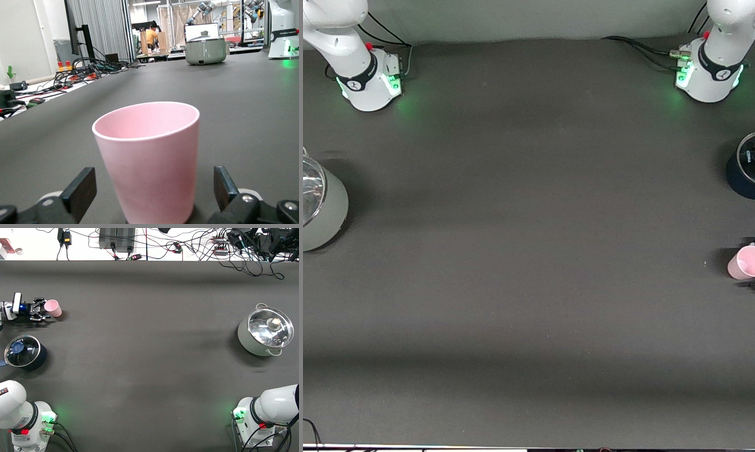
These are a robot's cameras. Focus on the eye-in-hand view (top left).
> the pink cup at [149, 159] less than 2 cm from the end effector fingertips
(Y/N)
N
